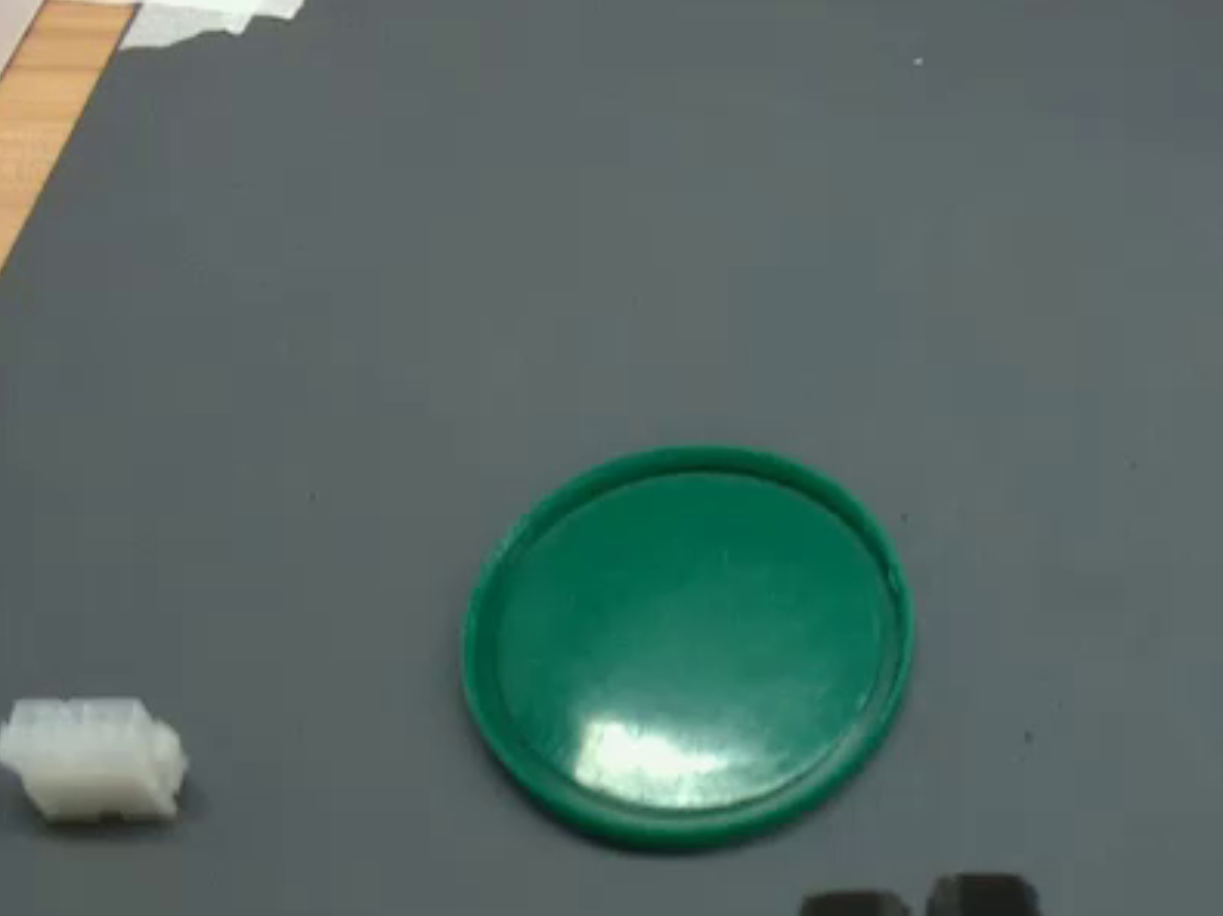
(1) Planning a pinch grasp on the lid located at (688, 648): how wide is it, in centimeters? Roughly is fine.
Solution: 8
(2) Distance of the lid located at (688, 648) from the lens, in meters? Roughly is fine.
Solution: 0.36
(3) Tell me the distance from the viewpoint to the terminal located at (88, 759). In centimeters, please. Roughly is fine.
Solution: 33
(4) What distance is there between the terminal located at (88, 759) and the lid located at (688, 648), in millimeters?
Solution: 108
